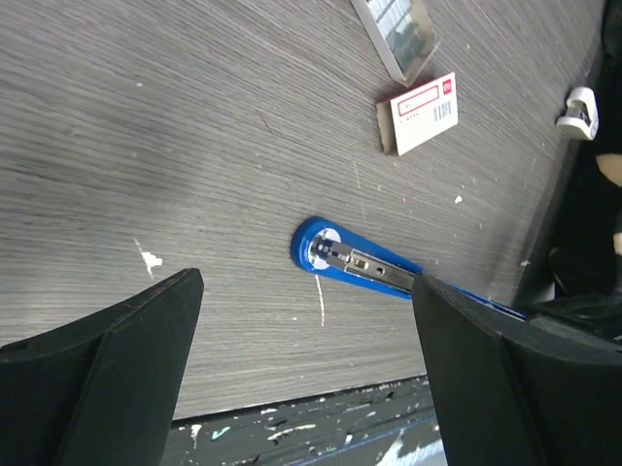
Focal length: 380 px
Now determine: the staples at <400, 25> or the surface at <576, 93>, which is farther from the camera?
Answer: The surface at <576, 93>
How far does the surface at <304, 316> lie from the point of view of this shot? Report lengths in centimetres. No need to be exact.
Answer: Around 27 cm
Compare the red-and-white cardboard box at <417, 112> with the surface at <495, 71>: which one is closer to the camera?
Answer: The red-and-white cardboard box at <417, 112>
